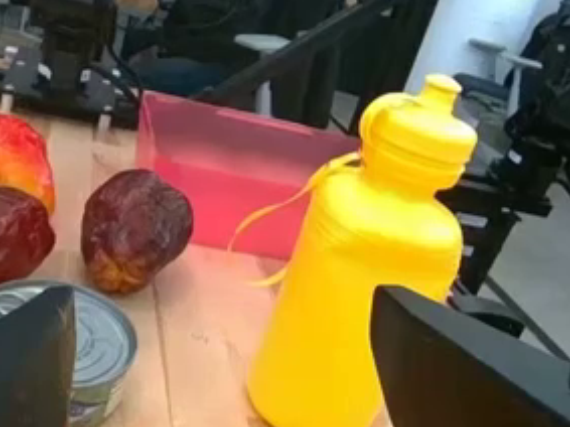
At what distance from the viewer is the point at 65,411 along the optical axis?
9.3cm

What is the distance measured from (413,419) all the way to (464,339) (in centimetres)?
1.7

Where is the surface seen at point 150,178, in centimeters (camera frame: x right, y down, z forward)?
(-9.0, -2.3, 42.5)

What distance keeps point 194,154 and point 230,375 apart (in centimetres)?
33.8

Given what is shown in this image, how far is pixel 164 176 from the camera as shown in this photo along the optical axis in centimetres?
48.4

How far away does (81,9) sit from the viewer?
0.640 metres

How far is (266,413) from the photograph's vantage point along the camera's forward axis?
1.151ft

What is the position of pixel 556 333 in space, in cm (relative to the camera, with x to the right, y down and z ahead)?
(101.9, 45.6, 269.6)

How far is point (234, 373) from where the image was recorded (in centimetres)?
38.7

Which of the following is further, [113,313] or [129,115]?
[129,115]

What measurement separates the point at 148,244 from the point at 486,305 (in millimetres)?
312

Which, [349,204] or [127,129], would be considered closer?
[349,204]

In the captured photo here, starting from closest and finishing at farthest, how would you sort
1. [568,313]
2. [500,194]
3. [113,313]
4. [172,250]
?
[113,313], [172,250], [500,194], [568,313]

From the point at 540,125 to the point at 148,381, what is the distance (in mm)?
679

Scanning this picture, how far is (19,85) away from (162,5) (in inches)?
57.37

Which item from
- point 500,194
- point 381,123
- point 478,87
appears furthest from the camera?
point 478,87

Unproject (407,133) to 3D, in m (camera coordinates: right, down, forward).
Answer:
(0.052, -0.035, 0.299)

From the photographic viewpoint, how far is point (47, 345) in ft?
0.269

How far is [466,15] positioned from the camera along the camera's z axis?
4.299 m

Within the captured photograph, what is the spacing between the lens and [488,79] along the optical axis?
14.164 feet

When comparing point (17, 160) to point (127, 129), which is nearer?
point (17, 160)

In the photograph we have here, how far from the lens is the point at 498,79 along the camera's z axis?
4314 mm

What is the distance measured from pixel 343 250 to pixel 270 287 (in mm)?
194
